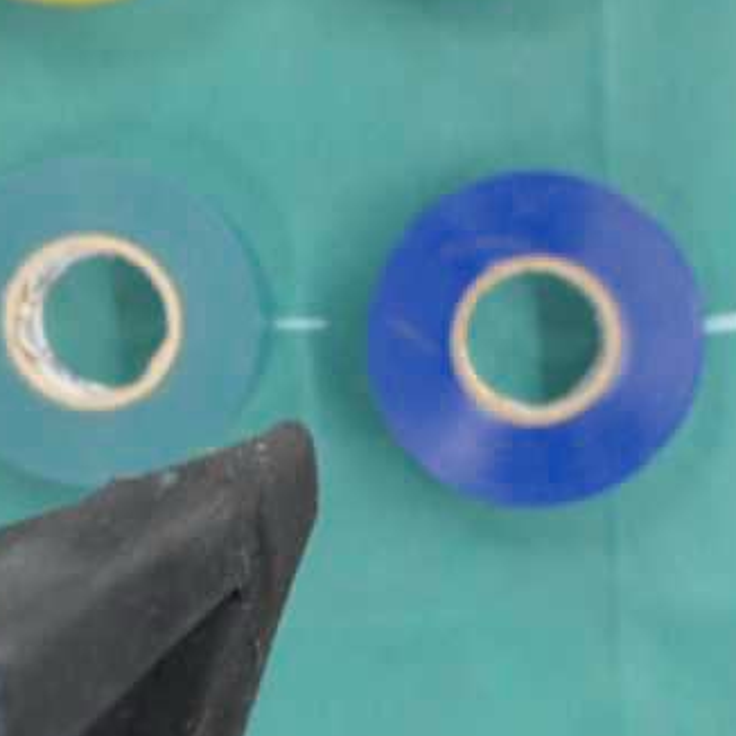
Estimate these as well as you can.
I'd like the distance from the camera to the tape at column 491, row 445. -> 32.2 centimetres
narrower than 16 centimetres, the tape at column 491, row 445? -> yes
